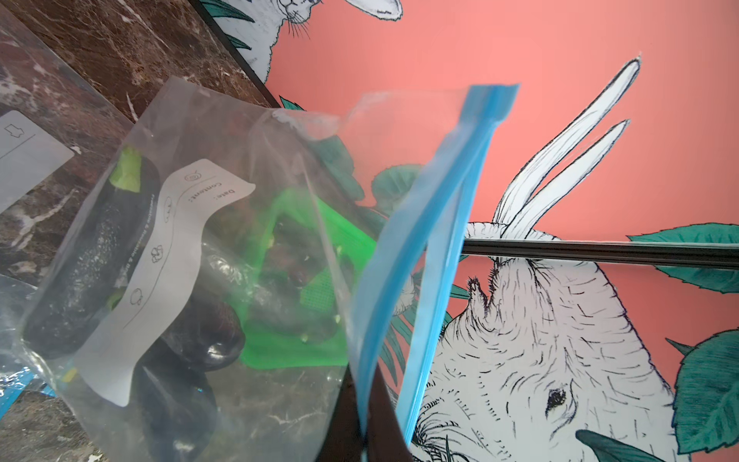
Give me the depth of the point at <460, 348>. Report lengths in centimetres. Around 66.8 cm.
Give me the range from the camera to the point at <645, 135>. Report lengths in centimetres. Around 40.0 cm.
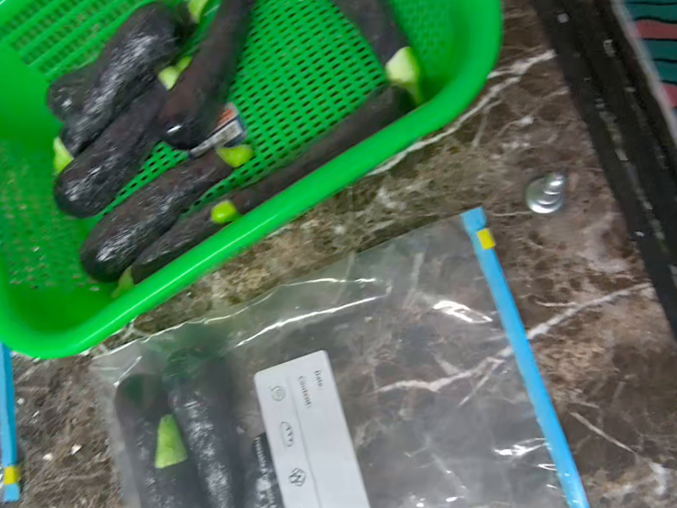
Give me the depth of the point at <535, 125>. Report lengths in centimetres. Around 34.1 cm.
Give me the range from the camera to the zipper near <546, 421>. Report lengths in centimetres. Around 29.7 cm.
